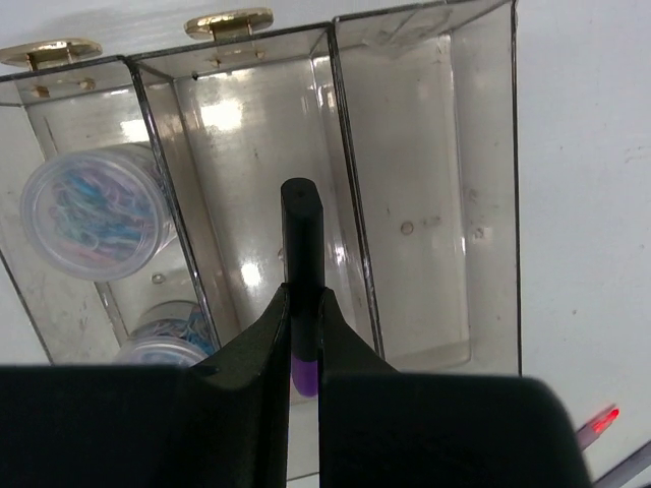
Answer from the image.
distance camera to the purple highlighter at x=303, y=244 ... 13.2 centimetres
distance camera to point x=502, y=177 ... 19.8 centimetres
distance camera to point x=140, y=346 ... 20.5 centimetres
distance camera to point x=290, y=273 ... 14.2 centimetres
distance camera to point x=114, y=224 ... 18.2 centimetres
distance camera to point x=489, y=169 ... 21.0 centimetres
